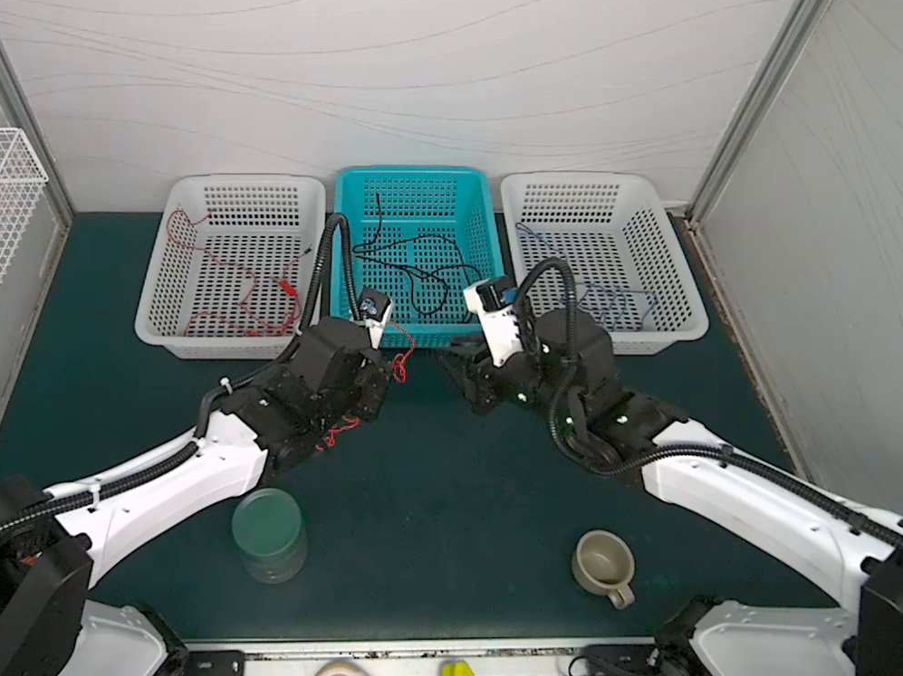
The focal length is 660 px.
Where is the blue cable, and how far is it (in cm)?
(647, 321), 107.5 cm
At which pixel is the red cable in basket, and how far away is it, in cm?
(290, 290), 111.8 cm
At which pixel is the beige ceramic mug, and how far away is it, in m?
(604, 560), 0.842 m
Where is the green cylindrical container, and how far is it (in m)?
(268, 534), 0.758 m
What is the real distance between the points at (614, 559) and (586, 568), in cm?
5.4
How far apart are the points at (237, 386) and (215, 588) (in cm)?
33.4
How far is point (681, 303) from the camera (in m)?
1.011
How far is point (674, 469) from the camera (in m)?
0.560
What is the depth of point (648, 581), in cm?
83.1
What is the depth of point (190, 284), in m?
1.121
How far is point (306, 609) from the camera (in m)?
0.825
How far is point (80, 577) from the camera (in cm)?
41.5
